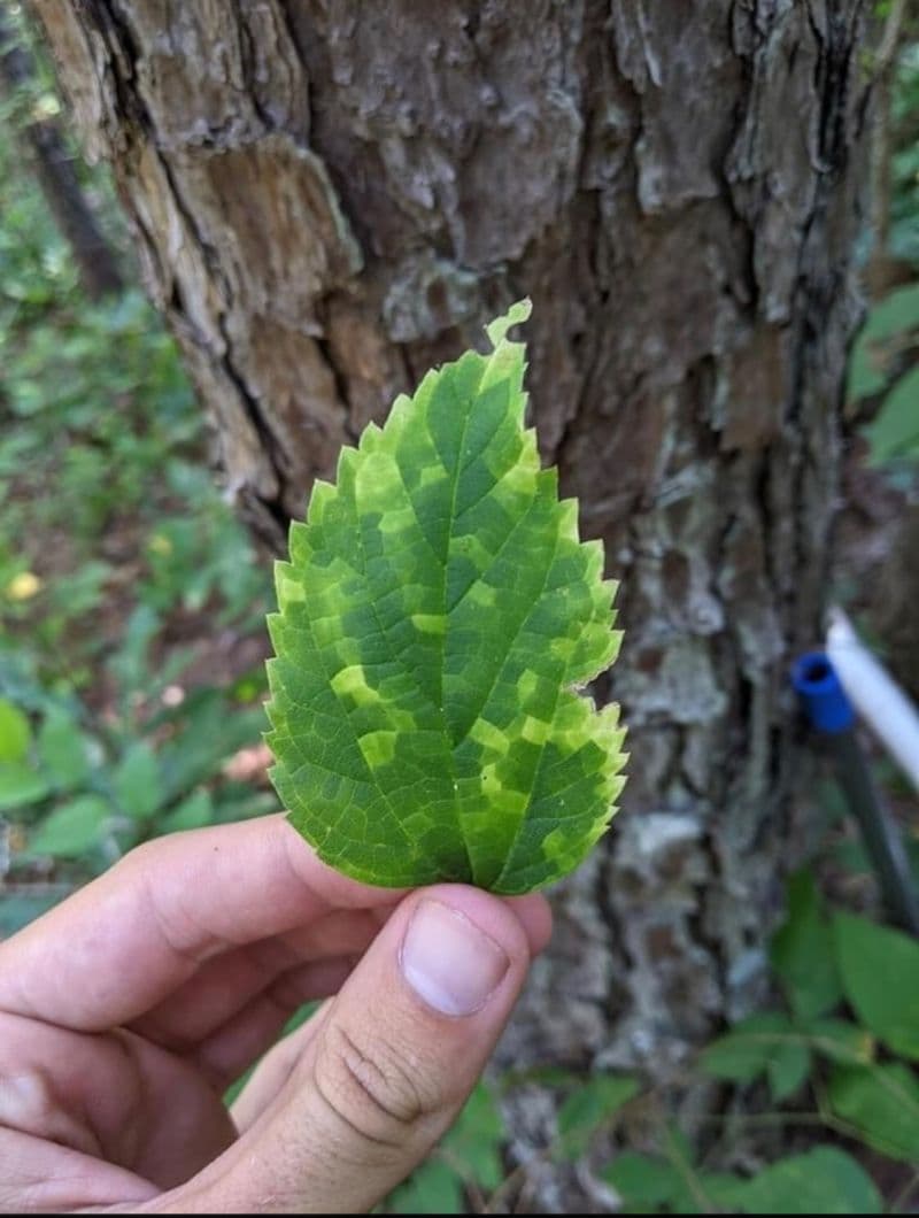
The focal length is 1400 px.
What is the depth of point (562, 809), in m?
0.204
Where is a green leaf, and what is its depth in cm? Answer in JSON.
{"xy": [443, 649], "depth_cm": 19.5}
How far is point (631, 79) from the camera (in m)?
0.232
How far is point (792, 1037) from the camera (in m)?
0.363
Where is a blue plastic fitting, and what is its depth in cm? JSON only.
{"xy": [821, 693], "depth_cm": 34.5}
